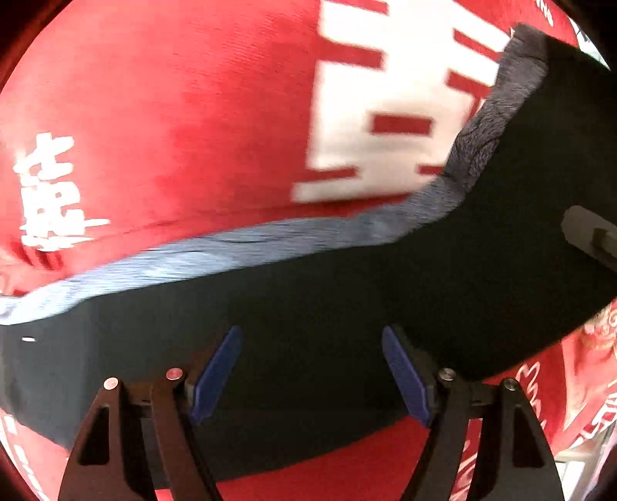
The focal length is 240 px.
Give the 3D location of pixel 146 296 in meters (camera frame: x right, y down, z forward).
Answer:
(-0.137, 0.029, 0.163)

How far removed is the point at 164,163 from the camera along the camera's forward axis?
0.487 feet

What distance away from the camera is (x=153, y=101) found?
11.1cm

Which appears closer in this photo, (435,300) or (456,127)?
(435,300)

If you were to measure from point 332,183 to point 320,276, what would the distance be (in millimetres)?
92

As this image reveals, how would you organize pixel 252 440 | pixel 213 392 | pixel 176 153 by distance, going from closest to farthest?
pixel 213 392 < pixel 252 440 < pixel 176 153

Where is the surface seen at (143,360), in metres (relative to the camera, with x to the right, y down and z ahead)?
(-0.127, 0.074, 0.136)

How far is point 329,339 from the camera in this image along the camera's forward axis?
0.149 m

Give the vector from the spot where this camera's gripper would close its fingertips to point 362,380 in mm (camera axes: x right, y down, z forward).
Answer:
(33, 40, 4)

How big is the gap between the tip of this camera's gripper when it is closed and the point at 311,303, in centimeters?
3.2

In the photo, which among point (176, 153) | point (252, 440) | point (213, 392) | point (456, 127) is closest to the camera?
point (213, 392)

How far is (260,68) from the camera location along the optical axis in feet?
0.395

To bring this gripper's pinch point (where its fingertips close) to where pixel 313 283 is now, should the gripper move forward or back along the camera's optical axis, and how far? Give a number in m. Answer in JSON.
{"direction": "forward", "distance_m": 0.039}

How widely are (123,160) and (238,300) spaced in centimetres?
15.0

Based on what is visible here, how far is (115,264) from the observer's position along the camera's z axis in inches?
6.81

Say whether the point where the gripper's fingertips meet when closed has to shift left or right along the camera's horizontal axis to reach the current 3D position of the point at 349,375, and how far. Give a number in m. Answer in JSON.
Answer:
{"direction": "right", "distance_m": 0.025}

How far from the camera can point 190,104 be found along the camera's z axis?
0.124 meters

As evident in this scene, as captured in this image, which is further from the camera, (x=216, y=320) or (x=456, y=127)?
(x=456, y=127)

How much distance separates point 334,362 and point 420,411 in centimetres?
8.2

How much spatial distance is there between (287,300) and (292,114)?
0.454 ft

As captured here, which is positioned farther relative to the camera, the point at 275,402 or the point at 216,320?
the point at 216,320

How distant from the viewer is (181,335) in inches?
5.89

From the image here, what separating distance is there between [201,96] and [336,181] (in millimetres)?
138

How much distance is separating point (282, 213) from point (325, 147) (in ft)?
0.245

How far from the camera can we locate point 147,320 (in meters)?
0.154

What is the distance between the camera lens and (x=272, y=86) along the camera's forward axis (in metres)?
0.133

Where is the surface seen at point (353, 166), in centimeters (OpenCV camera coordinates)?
(4.0, -8.8, 20.2)
